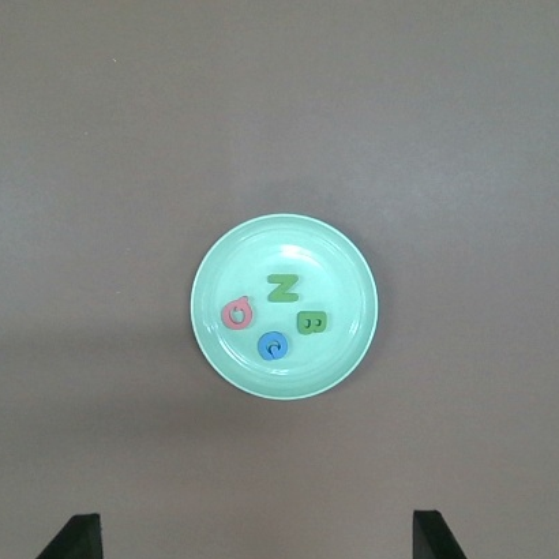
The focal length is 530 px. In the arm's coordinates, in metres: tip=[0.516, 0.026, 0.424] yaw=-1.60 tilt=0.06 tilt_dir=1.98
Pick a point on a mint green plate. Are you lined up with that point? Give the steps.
Mint green plate: at (284, 289)
Spot straight below the gripper: (298, 329)
Offset right in the image ~ -0.015 m
Offset up in the image ~ 0.045 m
Image right, in the arm's axes = (cos(yaw), sin(yaw)) = (cos(-1.60), sin(-1.60)) = (-0.029, -1.000)
Image up, in the arm's axes = (-sin(yaw), cos(yaw)) = (1.000, -0.029)
Move = offset right * image right + offset up * image up = -0.015 * (-0.029, -1.000) + 0.045 * (1.000, -0.029) = (0.045, 0.014) m
New position = tip + move = (0.516, 0.026) + (0.045, 0.014) = (0.561, 0.040) m
Distance to move = sqrt(0.045**2 + 0.014**2) = 0.047 m
Lined up (within 0.02 m)? 0.047 >= 0.02, so no
